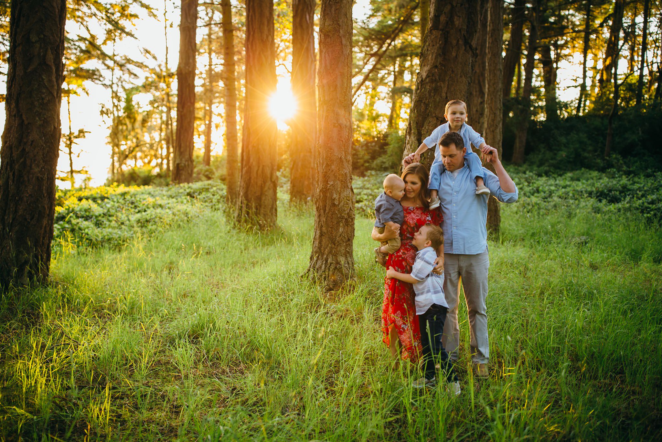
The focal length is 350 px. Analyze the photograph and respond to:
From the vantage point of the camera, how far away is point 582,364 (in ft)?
10.1

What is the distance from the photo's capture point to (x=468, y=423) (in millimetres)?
2350

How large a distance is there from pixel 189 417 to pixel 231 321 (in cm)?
120

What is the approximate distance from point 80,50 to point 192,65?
19.9 feet

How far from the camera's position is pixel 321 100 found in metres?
4.41

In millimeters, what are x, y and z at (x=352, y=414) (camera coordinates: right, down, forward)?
(143, 1269, 2320)

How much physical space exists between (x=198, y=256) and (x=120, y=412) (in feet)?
11.6

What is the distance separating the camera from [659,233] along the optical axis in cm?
692

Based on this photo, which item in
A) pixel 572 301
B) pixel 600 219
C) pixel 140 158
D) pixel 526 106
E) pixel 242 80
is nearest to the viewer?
pixel 572 301

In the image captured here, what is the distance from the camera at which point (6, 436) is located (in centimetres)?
221

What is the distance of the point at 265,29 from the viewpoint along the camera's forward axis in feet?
24.5

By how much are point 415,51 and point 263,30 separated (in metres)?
11.4

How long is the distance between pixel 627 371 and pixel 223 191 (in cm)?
1250

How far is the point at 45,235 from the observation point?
14.2 feet

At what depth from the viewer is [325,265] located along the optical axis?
4379mm

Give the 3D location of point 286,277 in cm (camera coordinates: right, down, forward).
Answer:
(-57, 73, 455)

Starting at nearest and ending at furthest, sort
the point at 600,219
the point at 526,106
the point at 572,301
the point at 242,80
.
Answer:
the point at 572,301 → the point at 600,219 → the point at 526,106 → the point at 242,80

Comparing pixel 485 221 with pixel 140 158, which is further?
pixel 140 158

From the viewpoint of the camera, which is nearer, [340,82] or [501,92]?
[340,82]

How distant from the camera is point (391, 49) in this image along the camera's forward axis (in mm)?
18953

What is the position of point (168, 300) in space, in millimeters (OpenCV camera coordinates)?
(-1931, 945, 4215)

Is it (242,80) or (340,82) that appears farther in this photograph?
(242,80)

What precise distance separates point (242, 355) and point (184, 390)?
583 millimetres
